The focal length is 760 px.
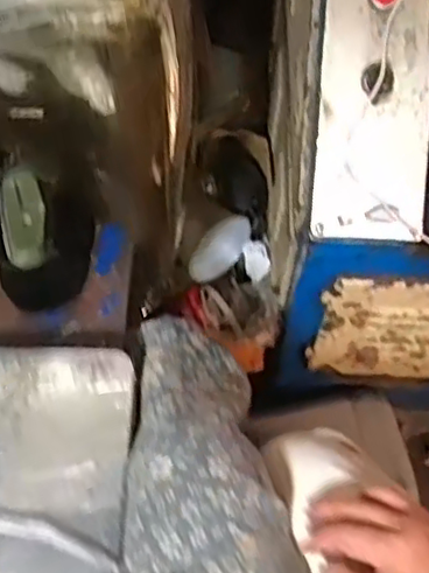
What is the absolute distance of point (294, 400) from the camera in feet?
4.282

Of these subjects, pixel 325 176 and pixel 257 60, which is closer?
pixel 325 176

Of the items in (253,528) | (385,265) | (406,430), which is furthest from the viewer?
(406,430)

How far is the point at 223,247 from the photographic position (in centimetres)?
114.1

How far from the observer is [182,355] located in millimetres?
711

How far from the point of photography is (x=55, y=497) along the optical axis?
0.603 meters

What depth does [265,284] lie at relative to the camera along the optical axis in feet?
3.682

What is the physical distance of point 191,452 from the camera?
22.54 inches

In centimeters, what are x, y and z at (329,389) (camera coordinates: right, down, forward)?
(19.3, 17.1, 128.8)

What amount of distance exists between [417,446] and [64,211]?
0.995 metres

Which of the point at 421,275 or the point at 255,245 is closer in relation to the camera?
the point at 421,275

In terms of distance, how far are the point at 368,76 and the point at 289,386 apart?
61.8 cm

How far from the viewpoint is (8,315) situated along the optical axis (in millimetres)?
751

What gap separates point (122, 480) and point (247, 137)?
0.790m

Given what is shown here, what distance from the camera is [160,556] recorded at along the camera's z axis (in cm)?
53.4

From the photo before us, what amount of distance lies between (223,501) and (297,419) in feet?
2.510

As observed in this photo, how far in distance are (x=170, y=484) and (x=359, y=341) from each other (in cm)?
59.8

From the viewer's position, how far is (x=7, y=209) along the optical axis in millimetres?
733

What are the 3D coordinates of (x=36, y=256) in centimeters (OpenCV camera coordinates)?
(-16.2, -2.8, 69.9)

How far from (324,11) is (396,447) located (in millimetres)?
738

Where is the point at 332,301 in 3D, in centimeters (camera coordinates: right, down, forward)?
(15.4, 1.9, 99.0)

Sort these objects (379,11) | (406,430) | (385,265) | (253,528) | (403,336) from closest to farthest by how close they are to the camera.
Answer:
(253,528), (379,11), (385,265), (403,336), (406,430)

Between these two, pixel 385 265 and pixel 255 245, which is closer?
pixel 385 265
